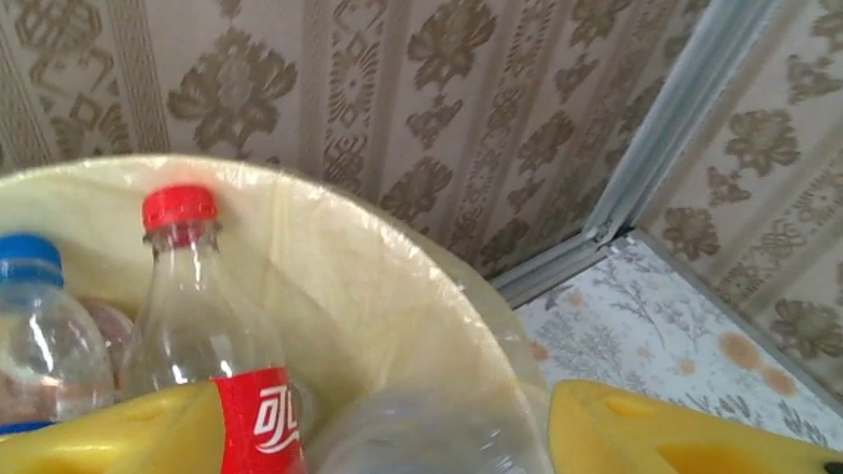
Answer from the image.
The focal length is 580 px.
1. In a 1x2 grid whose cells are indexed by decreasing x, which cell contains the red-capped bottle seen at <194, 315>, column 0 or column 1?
Column 1.
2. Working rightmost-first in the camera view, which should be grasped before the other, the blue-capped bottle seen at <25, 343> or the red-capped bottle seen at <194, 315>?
The red-capped bottle.
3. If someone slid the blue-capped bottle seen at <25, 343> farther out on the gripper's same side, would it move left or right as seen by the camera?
Left.
